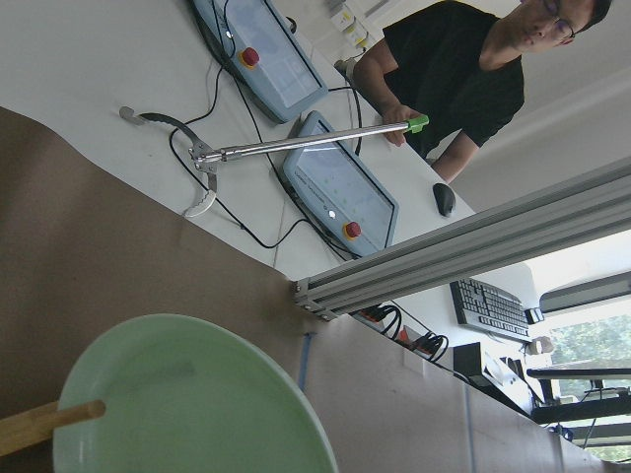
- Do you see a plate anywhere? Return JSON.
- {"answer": true}
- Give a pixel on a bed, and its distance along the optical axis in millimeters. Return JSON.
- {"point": null, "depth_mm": null}
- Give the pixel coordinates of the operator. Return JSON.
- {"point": [473, 68]}
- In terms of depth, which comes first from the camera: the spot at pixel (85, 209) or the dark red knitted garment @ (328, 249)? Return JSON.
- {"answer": null}
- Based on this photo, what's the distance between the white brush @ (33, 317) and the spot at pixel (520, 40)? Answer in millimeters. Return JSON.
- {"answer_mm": null}
